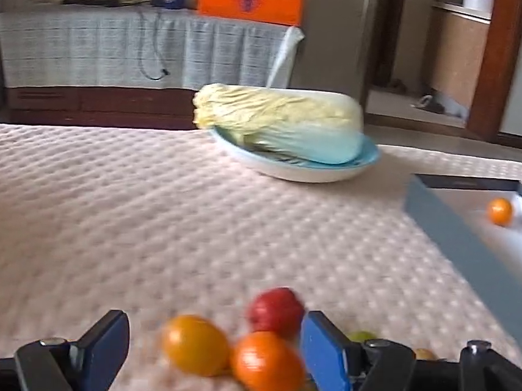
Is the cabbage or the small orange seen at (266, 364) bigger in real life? cabbage
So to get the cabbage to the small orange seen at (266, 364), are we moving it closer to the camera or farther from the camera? closer
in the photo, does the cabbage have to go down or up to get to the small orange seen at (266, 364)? down
